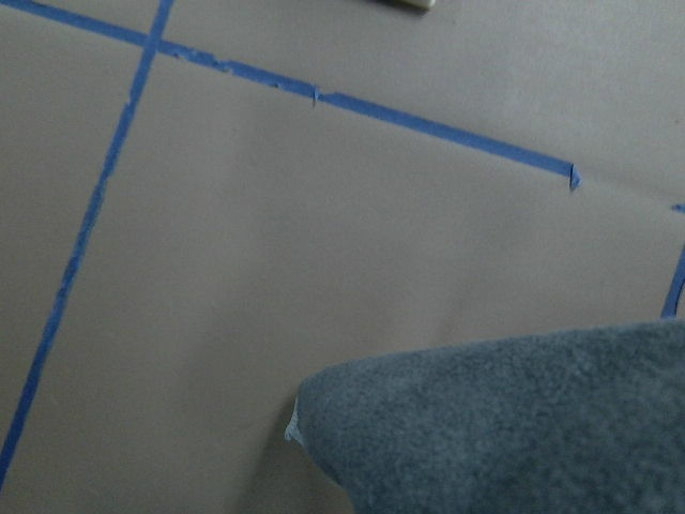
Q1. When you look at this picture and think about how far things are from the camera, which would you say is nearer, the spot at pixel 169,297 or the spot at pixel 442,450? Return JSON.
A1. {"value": "spot at pixel 442,450"}

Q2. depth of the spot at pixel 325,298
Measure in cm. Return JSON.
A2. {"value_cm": 34.1}

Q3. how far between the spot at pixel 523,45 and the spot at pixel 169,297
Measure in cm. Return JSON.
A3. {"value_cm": 30.0}

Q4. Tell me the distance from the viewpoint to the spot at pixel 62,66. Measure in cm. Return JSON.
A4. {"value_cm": 36.1}

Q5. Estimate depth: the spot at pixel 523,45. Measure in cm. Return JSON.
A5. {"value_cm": 33.5}

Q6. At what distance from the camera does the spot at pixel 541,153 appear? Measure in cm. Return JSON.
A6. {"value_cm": 33.2}

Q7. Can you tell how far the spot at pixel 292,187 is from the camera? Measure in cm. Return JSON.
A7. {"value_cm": 34.5}

